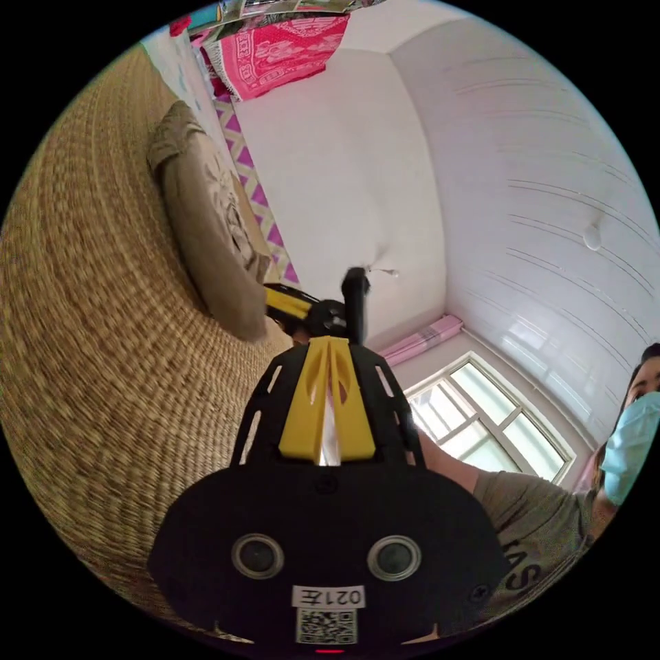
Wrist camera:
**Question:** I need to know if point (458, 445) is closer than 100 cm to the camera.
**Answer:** no

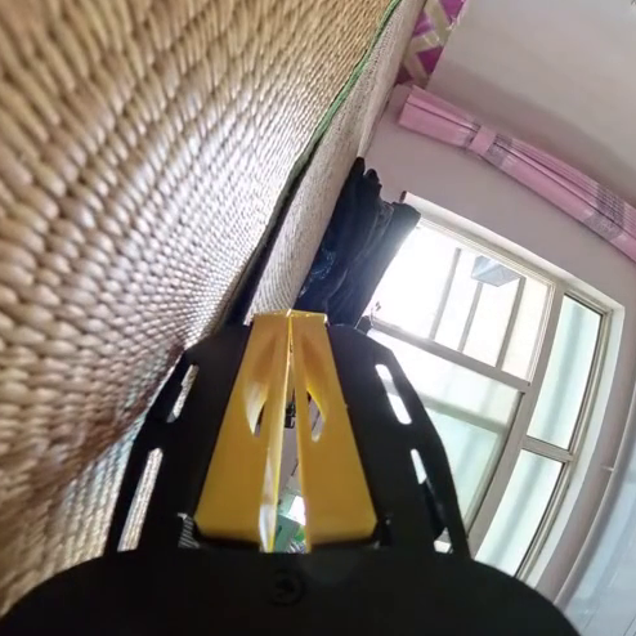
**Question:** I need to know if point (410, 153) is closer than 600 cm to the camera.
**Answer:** yes

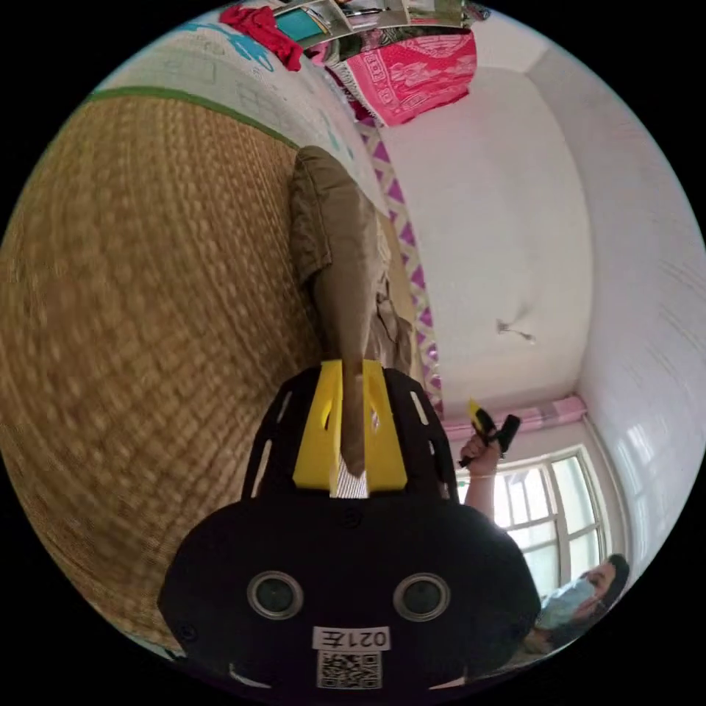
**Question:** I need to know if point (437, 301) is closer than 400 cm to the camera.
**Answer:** yes

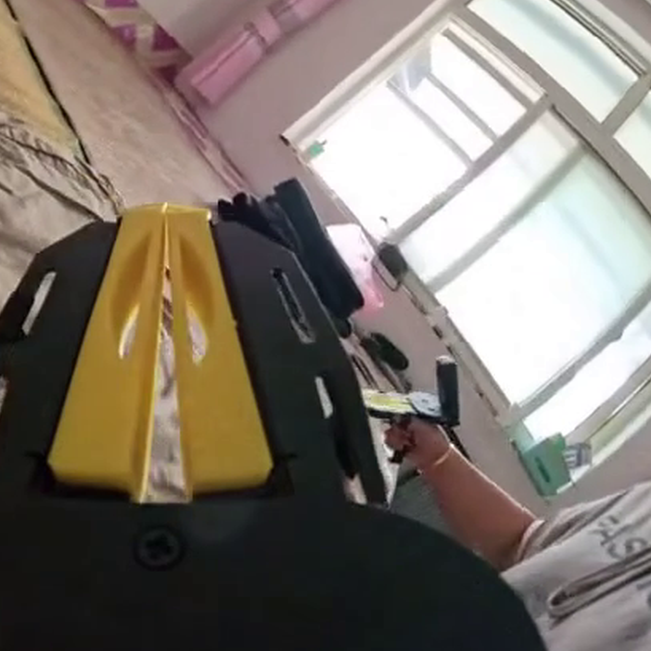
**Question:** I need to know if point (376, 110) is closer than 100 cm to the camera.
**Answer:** no

